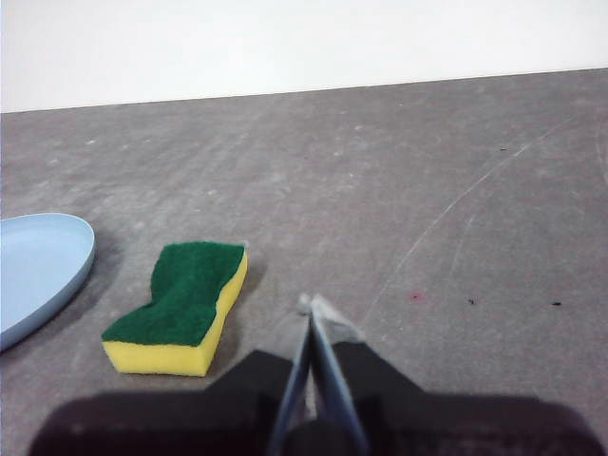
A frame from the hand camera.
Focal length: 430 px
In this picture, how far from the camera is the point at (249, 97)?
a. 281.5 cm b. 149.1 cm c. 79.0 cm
c
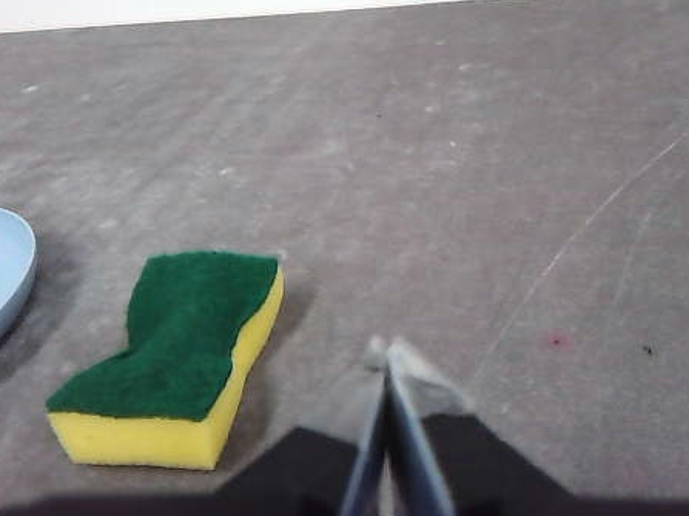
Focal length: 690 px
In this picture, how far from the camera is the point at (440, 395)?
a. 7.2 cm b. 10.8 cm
b
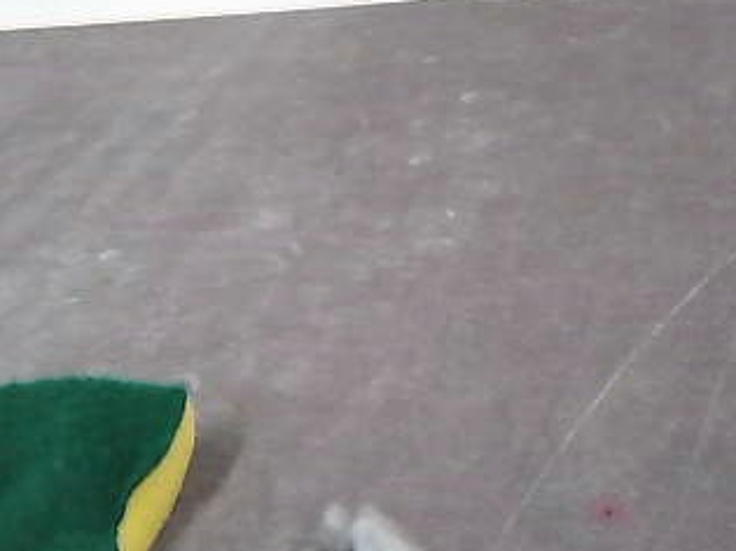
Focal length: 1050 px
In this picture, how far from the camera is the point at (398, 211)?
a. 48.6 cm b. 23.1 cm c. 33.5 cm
a
